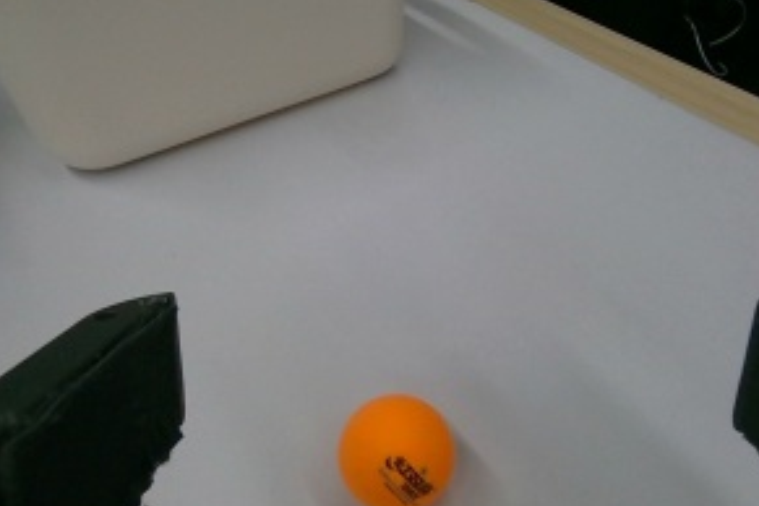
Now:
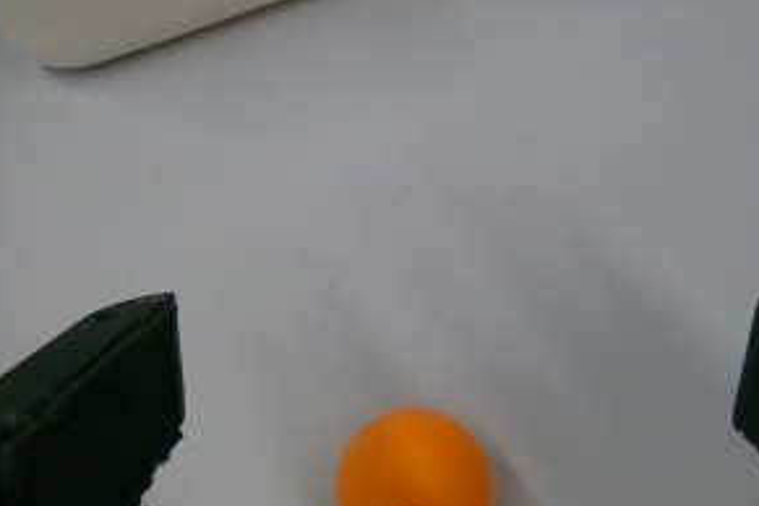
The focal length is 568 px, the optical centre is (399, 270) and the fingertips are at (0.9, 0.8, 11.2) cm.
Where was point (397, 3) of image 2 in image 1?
[359, 115]
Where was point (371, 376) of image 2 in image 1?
[359, 389]
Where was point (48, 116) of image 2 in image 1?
[75, 206]
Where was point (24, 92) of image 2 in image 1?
[54, 189]
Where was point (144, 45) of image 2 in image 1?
[157, 149]
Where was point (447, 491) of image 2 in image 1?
[424, 443]
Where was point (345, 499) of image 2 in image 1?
[348, 459]
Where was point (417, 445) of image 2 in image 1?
[401, 413]
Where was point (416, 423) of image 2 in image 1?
[399, 401]
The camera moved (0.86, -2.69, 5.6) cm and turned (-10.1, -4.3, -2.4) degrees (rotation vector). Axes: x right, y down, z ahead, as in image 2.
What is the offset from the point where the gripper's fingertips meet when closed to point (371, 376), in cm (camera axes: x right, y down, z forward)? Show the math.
Match in image 1: (359, 389)
Lens distortion: small
With the camera's turn undone = (359, 389) rotated by (10.1, 4.3, 2.4) degrees = (399, 286)
Parallax in y = 286 - 376 = -90 px
Pixels from centre = 286 - 270 = 16 px
Depth = (focal length * move down - pixels from centre * move ahead) / parallax = (568 * (-2.69) - 16 * 5.6) / (-90) = (-1527.92 - 89.6) / (-90) = -1617.52 / (-90) = 18.0 cm
Right of the camera = (x - centre x) * depth / focal length = (371 - 399) * 18.0 / 568 = -0.9 cm
Down from the camera = (y - centre y) * depth / focal length = (376 - 270) * 18.0 / 568 = 3.4 cm
From the fingertips = (right, down, depth) - fingertips = (-0.9, 3.4, 18.0) - (0.9, 0.8, 11.2) = (-1.8, 2.6, 6.8) cm
Would the fingertips close on that exact spot? no
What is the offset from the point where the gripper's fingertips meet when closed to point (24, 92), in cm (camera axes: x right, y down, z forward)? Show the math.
Match in image 1: (54, 189)
Lens distortion: small
With the camera's turn undone = (54, 189) rotated by (10.1, 4.3, 2.4) degrees = (102, 75)
Parallax in x = 102 - 24 = 78 px
Pixels from centre = 102 - 399 = -297 px
Depth = (focal length * move right - pixels from centre * move ahead) / parallax = (568 * 0.86 - (-297) * 5.6) / 78 = (488.48 - (-1663.2)) / 78 = 2151.68 / 78 = 27.6 cm
Right of the camera ≈ -18.4 cm
Down from the camera ≈ -8.7 cm
From the fingertips = (right, down, depth) - fingertips = (-18.4, -8.7, 27.6) - (0.9, 0.8, 11.2) = (-19.3, -9.5, 16.4) cm
Would the fingertips close on that exact spot? no
